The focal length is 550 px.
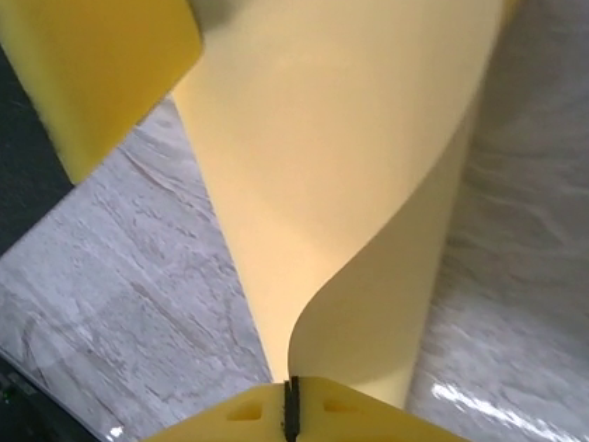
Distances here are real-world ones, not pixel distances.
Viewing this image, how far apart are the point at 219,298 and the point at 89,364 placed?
15.9 centimetres

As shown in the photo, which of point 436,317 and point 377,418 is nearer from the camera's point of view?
point 377,418

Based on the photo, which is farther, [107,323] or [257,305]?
[107,323]

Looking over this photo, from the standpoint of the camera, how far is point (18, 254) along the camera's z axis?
0.297 metres

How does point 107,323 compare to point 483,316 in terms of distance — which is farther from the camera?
point 107,323

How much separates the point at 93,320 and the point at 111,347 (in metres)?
0.015

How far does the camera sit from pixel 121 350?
0.810 feet

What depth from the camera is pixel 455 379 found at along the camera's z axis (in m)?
0.115

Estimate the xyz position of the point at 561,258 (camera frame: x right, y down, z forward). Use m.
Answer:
(0.043, 0.006, 0.088)

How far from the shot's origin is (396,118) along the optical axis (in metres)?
0.096

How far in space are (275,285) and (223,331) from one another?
43 millimetres

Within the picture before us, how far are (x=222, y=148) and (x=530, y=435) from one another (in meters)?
0.091

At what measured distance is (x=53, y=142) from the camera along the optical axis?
87mm

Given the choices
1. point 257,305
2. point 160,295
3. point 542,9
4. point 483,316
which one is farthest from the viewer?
point 160,295

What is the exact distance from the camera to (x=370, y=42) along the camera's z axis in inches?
3.68

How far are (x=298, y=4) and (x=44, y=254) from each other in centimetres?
21.4

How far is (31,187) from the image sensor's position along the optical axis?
8.7 cm

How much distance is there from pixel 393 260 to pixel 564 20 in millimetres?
53

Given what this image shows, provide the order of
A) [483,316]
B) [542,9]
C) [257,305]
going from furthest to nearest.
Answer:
[257,305] → [483,316] → [542,9]

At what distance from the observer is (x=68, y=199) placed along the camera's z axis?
217 millimetres

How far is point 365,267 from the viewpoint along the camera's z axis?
0.376 feet

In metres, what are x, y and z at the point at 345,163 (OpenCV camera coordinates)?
(0.010, -0.011, 0.108)

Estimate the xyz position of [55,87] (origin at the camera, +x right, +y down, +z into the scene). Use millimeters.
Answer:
(-38, -21, 84)
